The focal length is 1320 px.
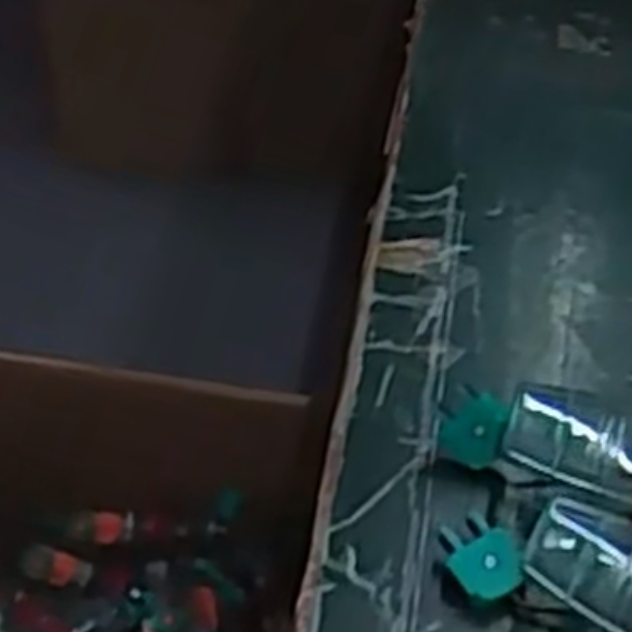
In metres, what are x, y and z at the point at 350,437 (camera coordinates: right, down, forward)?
(0.012, 0.040, 0.444)

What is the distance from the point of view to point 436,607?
396 mm

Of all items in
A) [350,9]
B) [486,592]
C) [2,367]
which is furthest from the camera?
[350,9]

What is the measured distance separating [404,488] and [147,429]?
551mm

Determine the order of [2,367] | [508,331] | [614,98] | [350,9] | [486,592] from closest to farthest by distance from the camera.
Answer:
[486,592] → [508,331] → [614,98] → [2,367] → [350,9]

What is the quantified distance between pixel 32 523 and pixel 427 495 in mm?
643

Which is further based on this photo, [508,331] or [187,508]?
[187,508]

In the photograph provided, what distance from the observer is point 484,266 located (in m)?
0.50

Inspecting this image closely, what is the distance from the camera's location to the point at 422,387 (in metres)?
0.46

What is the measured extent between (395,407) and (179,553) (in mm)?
574

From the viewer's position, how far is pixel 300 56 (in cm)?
163.0

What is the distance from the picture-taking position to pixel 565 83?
1.910 feet

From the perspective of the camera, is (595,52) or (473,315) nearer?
(473,315)

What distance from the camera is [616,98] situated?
1.875 ft

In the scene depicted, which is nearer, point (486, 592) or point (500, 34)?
point (486, 592)

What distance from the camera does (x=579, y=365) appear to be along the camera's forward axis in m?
0.47

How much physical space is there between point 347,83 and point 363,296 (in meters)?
1.21

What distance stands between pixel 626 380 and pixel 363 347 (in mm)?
92

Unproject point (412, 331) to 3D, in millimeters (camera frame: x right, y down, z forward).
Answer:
(35, 6, 475)

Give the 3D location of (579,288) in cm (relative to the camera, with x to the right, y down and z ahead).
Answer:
(9.8, -1.0, 49.1)

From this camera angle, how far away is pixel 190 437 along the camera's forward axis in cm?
94.9

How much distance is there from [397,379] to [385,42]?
44.92 inches

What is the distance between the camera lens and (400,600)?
397mm
